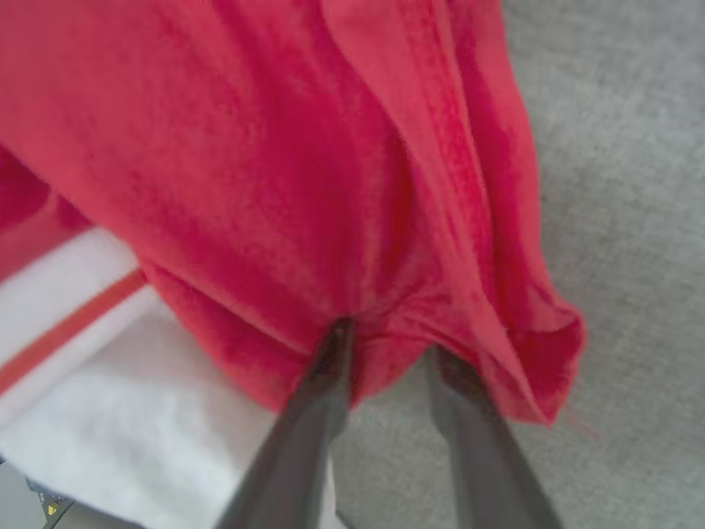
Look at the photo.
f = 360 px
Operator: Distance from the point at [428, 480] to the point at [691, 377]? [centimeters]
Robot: 6.6 centimeters
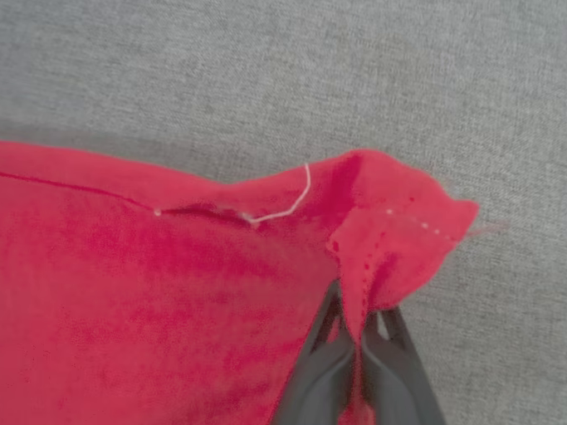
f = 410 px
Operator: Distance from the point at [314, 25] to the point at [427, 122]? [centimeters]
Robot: 6.2 centimeters
